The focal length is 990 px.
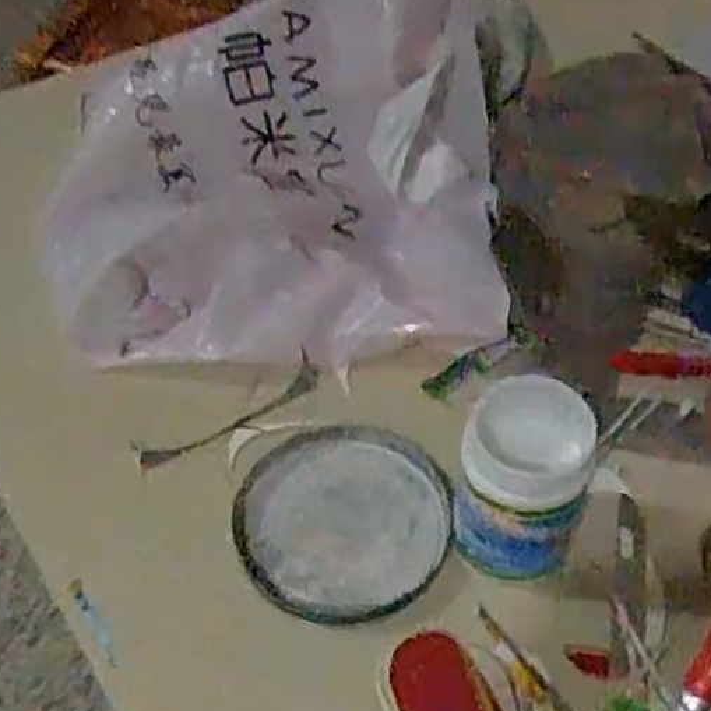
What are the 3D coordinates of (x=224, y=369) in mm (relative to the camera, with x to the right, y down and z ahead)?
(-85, 9, 654)

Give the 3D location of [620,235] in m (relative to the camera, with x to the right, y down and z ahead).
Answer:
(0.193, -0.087, 0.719)

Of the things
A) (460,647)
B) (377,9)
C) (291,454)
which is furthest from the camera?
(377,9)

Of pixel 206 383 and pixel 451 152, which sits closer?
pixel 206 383

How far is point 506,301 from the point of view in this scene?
2.187 ft

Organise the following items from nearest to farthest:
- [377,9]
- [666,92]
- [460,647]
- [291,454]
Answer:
[460,647]
[291,454]
[377,9]
[666,92]

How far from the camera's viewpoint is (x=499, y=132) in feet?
2.414

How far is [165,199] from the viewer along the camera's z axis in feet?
2.270

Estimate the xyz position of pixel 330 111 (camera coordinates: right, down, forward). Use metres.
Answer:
(-0.017, -0.172, 0.719)

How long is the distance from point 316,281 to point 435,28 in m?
0.208

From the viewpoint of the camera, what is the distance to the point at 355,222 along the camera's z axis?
708 millimetres

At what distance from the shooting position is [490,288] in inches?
26.23

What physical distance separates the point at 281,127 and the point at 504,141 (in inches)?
6.39

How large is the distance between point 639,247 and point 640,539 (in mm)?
232

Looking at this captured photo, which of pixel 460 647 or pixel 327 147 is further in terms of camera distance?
pixel 327 147

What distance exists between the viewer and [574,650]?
53.4 centimetres

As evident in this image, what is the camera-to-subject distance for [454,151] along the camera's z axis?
725 millimetres

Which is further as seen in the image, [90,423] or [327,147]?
[327,147]

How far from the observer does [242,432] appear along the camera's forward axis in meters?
0.635

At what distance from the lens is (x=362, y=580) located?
564mm

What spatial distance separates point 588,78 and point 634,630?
1.533 ft

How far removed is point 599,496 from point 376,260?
224 mm

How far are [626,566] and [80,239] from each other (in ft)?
1.342
